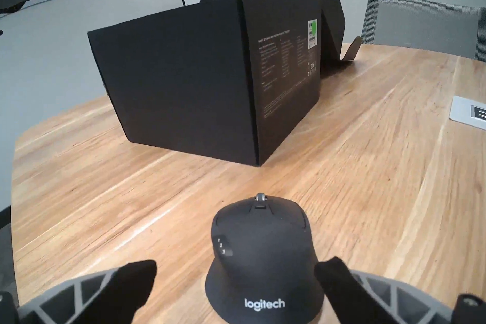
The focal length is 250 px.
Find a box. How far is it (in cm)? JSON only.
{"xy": [217, 79], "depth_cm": 22.1}
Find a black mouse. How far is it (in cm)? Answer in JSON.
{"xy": [263, 287], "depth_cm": 12.3}
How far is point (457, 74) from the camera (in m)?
0.460
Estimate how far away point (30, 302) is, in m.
0.063
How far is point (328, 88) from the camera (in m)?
0.434
